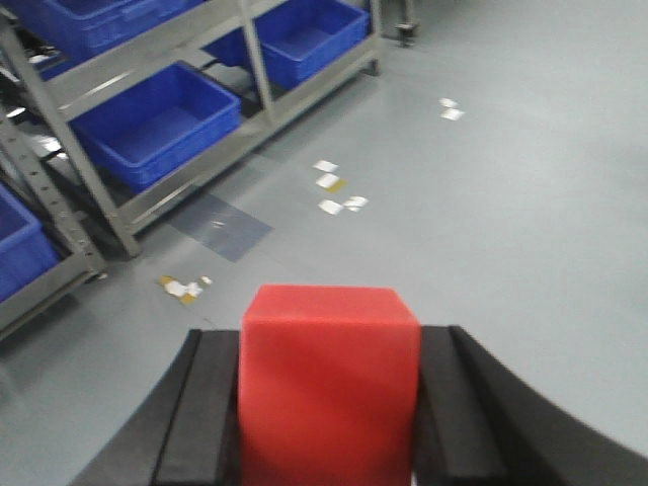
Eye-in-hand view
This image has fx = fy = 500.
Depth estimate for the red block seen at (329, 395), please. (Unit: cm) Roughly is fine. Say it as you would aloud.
Ten centimetres

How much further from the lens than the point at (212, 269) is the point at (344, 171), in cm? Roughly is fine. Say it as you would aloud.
Twenty-three centimetres

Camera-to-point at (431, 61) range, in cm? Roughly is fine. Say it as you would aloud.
Two hundred fourteen centimetres

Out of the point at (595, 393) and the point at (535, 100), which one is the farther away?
The point at (535, 100)

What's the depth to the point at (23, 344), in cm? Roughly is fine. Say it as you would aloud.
One hundred thirty-nine centimetres

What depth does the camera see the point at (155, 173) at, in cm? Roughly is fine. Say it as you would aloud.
One hundred forty-eight centimetres

